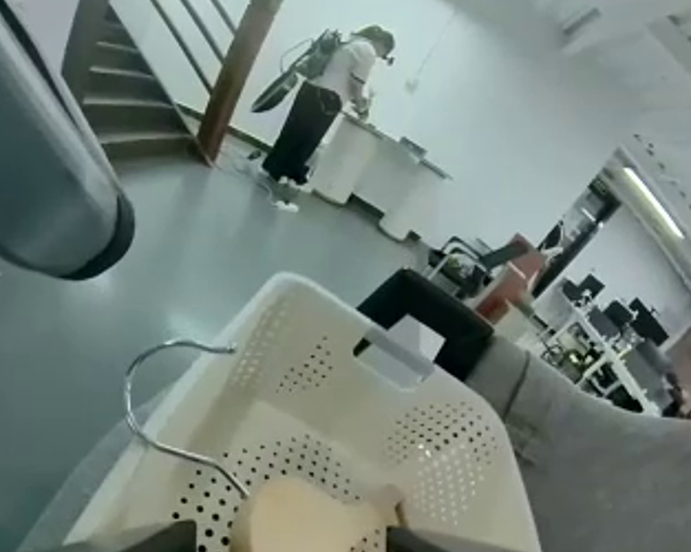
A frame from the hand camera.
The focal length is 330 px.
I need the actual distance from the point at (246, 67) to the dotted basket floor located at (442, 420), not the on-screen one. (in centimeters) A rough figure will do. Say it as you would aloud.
two hundred sixty-two centimetres

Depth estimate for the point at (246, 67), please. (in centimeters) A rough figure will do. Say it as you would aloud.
two hundred twenty-two centimetres

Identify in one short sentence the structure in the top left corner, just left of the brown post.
It is a staircase.

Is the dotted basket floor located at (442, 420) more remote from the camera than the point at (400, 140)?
nope

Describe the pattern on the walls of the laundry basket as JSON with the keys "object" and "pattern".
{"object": "laundry basket", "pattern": "clusters of small round holes"}

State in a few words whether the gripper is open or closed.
It looks open.

